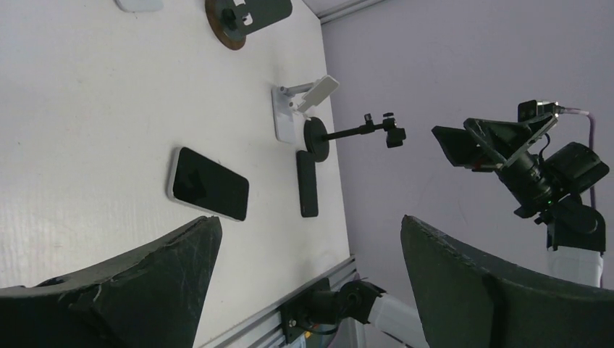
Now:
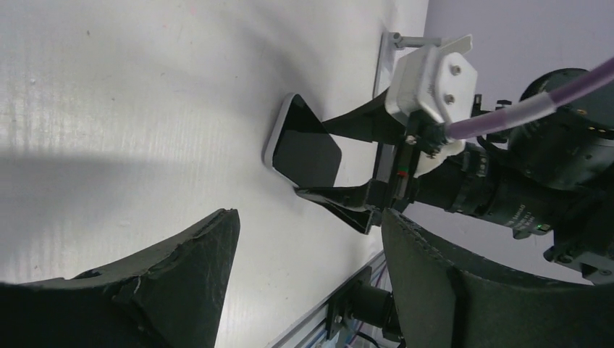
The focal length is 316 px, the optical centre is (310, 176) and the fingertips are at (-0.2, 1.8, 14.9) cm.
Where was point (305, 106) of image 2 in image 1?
[196, 154]
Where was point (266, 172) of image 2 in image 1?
[172, 204]
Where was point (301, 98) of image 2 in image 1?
[189, 149]
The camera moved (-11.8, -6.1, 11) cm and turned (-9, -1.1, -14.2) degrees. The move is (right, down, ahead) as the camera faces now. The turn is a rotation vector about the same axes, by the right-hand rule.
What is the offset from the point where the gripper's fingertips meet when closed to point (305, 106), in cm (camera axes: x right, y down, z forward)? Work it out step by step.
Same point in image 1: (196, 154)
Lens distortion: small
Without the rotation = (196, 154) rotated by (9, 1.1, 14.2) degrees = (215, 76)
Shift in x = 215 - 305 = -90 px
Pixels from centre = 215 - 310 = -95 px
Depth = (focal length * move right - pixels from centre * move ahead) / shift = (316 * (-11.8) - (-95) * 11) / (-90) = (-3728.8 - (-1045)) / (-90) = -2683.8 / (-90) = 29.8 cm
Right of the camera = (x - centre x) * depth / focal length = (305 - 310) * 29.8 / 316 = -0.5 cm
Down from the camera = (y - centre y) * depth / focal length = (106 - 176) * 29.8 / 316 = -6.6 cm
Offset = (right, down, depth) - fingertips = (-0.5, -6.6, 29.8) - (-0.2, 1.8, 14.9) = (-0.3, -8.4, 14.9) cm
Is that point where the fingertips would close? no
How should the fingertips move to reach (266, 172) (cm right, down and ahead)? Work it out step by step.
Same point in image 1: (172, 204)
Lens distortion: small
Without the rotation = (172, 204) rotated by (9, 1.1, 14.2) degrees = (182, 121)
Shift in x = 182 - 266 = -84 px
Pixels from centre = 182 - 310 = -128 px
Depth = (focal length * move right - pixels from centre * move ahead) / shift = (316 * (-11.8) - (-128) * 11) / (-84) = (-3728.8 - (-1408)) / (-84) = -2320.8 / (-84) = 27.6 cm
Right of the camera = (x - centre x) * depth / focal length = (266 - 310) * 27.6 / 316 = -3.8 cm
Down from the camera = (y - centre y) * depth / focal length = (172 - 176) * 27.6 / 316 = -0.3 cm
Offset = (right, down, depth) - fingertips = (-3.8, -0.3, 27.6) - (-0.2, 1.8, 14.9) = (-3.6, -2.1, 12.7) cm
Is that point where the fingertips would close? no
